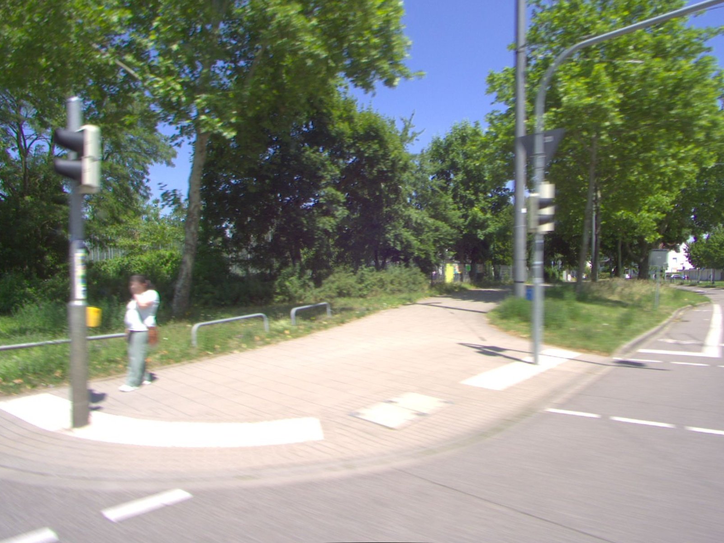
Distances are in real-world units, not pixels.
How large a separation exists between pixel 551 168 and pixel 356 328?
5756 millimetres

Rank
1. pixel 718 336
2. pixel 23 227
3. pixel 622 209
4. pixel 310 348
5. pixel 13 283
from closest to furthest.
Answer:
pixel 310 348 < pixel 718 336 < pixel 13 283 < pixel 23 227 < pixel 622 209

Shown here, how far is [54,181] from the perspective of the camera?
2253cm

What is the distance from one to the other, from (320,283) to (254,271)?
110 inches

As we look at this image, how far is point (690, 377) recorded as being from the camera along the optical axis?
682cm

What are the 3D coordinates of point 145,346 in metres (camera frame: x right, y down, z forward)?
(-2.90, 0.97, 6.03)

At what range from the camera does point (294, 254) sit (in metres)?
22.0

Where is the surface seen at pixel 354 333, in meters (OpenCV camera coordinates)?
(-0.18, 1.39, 10.28)

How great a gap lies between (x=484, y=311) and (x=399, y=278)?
619 centimetres

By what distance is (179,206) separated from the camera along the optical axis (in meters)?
12.7

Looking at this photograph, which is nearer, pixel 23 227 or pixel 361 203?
pixel 23 227

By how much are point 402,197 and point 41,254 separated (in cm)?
1802

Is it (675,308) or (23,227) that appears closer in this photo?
(23,227)

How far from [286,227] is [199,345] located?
12192 mm

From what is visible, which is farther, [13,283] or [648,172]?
[648,172]

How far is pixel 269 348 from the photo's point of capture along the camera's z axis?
334 inches

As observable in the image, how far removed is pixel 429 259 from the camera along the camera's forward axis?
23.0 metres

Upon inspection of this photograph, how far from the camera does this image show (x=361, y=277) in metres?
19.2

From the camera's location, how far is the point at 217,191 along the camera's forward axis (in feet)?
60.3

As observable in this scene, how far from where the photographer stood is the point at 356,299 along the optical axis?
688 inches

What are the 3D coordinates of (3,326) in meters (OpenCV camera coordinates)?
(-7.93, 1.17, 10.08)

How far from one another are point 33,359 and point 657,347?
12.0 m

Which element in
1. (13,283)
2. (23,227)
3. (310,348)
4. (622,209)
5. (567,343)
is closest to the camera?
(310,348)
